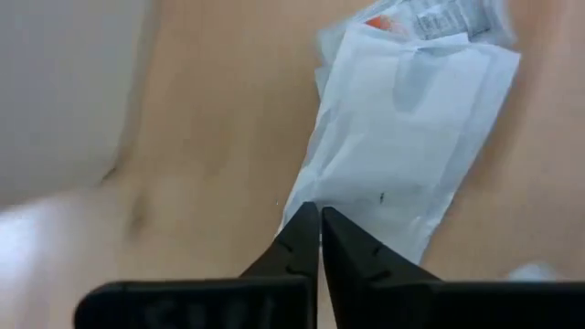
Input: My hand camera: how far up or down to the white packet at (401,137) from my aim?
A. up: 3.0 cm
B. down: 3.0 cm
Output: A
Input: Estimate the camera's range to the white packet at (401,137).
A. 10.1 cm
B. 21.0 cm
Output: A
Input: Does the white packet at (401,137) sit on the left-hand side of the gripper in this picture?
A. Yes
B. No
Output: B
